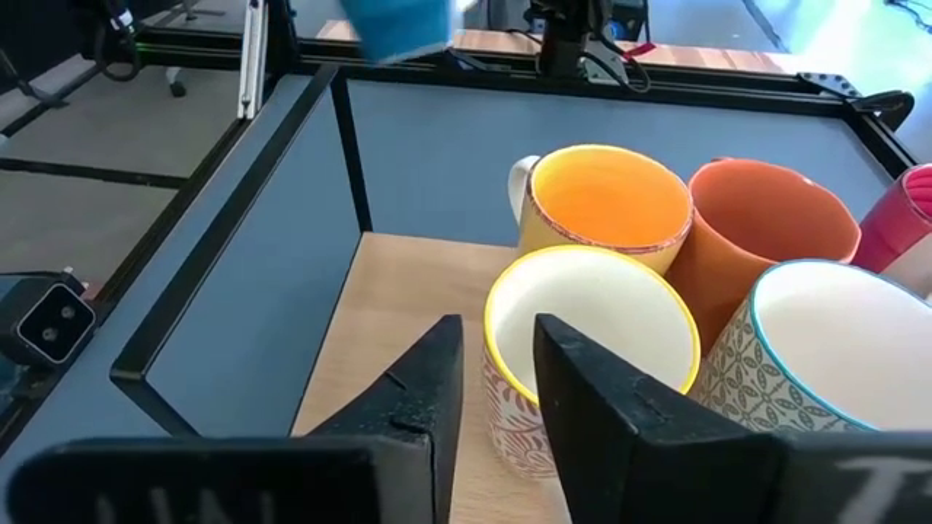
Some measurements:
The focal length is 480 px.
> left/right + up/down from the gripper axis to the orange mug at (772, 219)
17.2 centimeters right, 2.1 centimeters down
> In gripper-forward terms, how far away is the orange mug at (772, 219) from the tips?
17.3 centimeters
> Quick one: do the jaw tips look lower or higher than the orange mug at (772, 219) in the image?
lower
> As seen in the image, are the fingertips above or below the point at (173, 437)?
above
